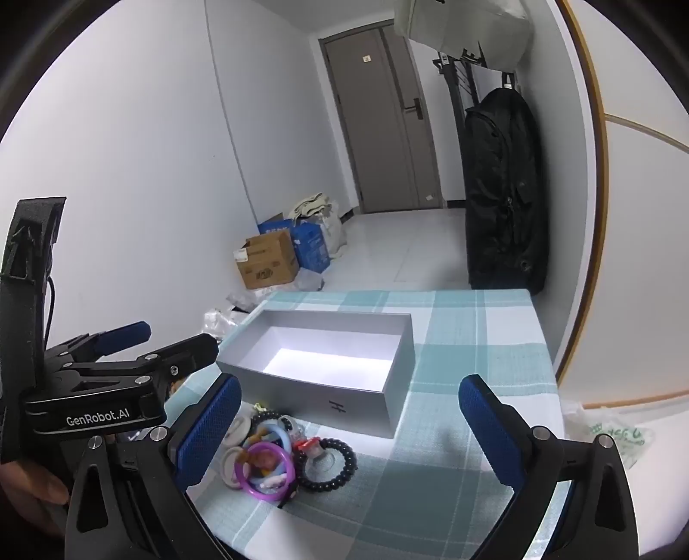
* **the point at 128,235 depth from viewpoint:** 28.9 inches.
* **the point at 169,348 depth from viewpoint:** 4.3 inches.
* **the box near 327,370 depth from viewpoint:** 11.3 inches.
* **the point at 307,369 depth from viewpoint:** 11.5 inches.
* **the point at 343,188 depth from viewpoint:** 96.4 inches.
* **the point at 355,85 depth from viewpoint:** 74.7 inches.
